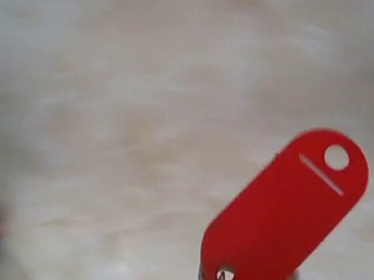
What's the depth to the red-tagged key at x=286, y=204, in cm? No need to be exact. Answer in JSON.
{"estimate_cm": 10}

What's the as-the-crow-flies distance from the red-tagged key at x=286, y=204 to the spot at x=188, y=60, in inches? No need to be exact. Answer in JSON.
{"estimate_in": 5}

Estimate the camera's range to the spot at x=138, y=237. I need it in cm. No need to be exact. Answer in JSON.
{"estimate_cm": 21}

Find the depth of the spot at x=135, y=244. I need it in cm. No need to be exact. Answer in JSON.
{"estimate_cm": 21}

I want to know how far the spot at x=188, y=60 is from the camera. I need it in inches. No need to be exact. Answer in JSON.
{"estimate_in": 8}

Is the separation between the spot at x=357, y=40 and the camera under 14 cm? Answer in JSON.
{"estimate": false}

